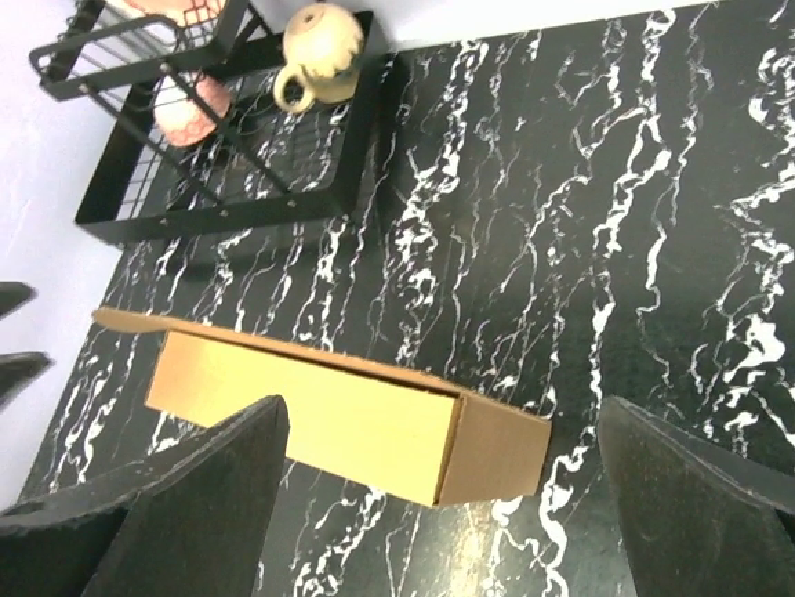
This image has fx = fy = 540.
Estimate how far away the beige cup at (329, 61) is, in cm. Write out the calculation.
True size ≈ 9.5 cm
Opposite edges: (282, 52), (361, 68)
Size in the image = √((361 - 282)² + (68 - 52)²) = 81 px
Distance from the camera = focal length × true size / size in the image = 540 × 9.5 / 81 = 63.3 cm
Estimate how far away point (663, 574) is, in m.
0.106
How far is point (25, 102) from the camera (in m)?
0.704
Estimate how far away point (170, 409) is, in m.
0.395
